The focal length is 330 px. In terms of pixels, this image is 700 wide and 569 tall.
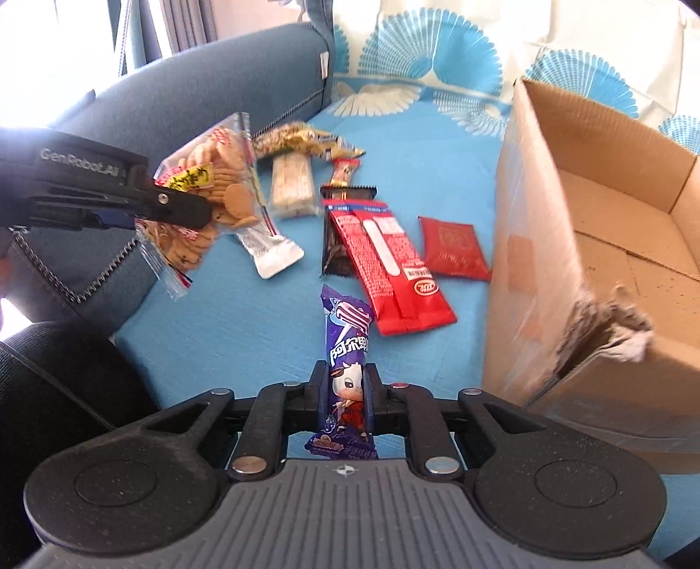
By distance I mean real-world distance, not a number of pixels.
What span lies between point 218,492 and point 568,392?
4.49 inches

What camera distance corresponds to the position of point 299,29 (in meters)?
0.46

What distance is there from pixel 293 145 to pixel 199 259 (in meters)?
0.21

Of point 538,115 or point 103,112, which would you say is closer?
point 103,112

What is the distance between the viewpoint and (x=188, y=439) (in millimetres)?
62

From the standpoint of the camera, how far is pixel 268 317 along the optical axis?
0.763 feet

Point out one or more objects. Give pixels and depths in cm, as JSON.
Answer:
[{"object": "long red pack", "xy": [389, 262], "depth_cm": 23.3}, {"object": "blue patterned cover", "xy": [245, 332], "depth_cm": 22.5}, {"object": "open cardboard box", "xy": [546, 219], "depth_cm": 12.4}, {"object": "small red pouch", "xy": [454, 248], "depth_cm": 26.3}, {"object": "white cracker pack", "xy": [291, 184], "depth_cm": 30.0}, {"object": "silver pack", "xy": [267, 249], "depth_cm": 25.7}]

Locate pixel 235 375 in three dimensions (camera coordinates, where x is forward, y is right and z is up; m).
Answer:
(0.203, -0.073, -0.054)

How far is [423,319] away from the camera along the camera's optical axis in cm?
21.2

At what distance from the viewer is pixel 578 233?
0.813 feet

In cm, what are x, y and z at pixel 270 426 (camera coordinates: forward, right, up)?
(7.1, -1.8, -3.1)

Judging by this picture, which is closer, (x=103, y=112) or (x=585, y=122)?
(x=103, y=112)

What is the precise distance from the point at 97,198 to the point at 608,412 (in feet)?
0.71

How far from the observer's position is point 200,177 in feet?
0.52

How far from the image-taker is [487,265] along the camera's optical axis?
254 mm

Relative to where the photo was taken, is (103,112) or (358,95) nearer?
(103,112)

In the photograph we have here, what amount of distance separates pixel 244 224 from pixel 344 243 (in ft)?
0.30

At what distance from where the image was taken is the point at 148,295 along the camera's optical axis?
0.25m
